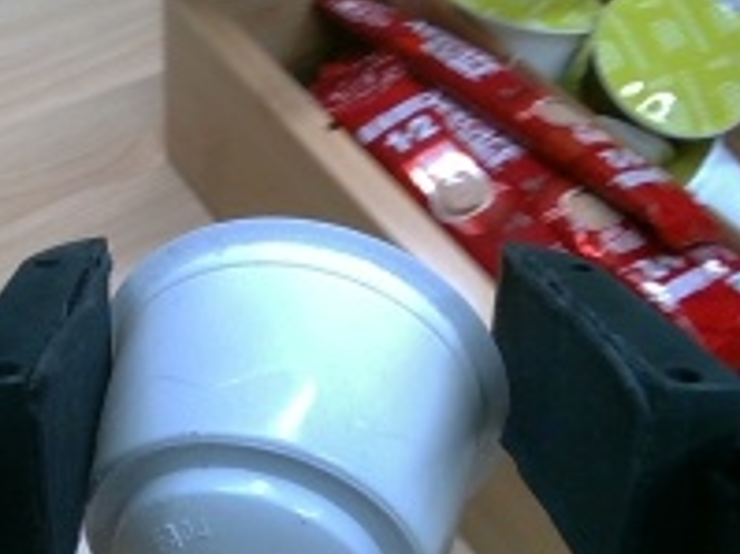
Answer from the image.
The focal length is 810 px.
When you look at this picture and think about how far things are from the camera, which would you say is nearer, the surface at (332, 198) or the surface at (704, 399)?
The surface at (704, 399)
what is distance of the white capsule at pixel (280, 429) to the camera
2.8 inches
The surface at (578, 429) closer than 1 inch to the lens?
Nope
